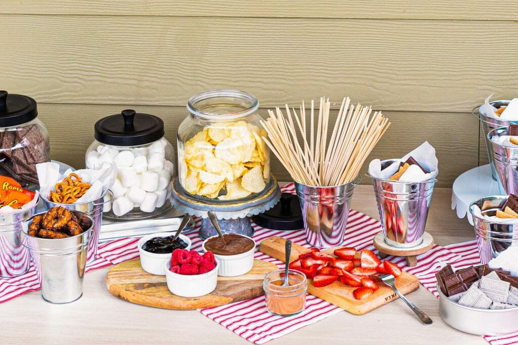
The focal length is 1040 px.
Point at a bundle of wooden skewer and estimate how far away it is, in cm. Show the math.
Position in the image: (317, 145)
Edges: (268, 146), (382, 134)
Size in pixels = sqrt((382 - 268)**2 + (146 - 134)**2) = 115 px
Physical size ~ 22.4 cm
Depth = focal length * physical size / size in pixels = 1040 * 22.4 / 115 = 202.6 cm
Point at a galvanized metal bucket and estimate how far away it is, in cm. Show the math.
Position in the image: (59, 262)
Edges: (42, 214), (62, 303)
Size in pixels = sqrt((62 - 42)**2 + (303 - 214)**2) = 91 px
Physical size ~ 16.3 cm
Depth = focal length * physical size / size in pixels = 1040 * 16.3 / 91 = 186.3 cm
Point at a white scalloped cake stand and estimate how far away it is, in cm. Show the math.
Position in the image: (473, 189)
Edges: (451, 209), (490, 172)
Size in pixels = sqrt((490 - 451)**2 + (209 - 172)**2) = 54 px
Physical size ~ 11.0 cm
Depth = focal length * physical size / size in pixels = 1040 * 11.0 / 54 = 211.9 cm
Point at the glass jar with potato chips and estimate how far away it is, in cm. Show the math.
Position in the image: (222, 146)
Edges: (218, 89), (227, 200)
Size in pixels = sqrt((227 - 218)**2 + (200 - 89)**2) = 111 px
Physical size ~ 22.1 cm
Depth = focal length * physical size / size in pixels = 1040 * 22.1 / 111 = 207.1 cm
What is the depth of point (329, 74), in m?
2.301
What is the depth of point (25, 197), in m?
1.958
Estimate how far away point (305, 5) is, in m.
2.251
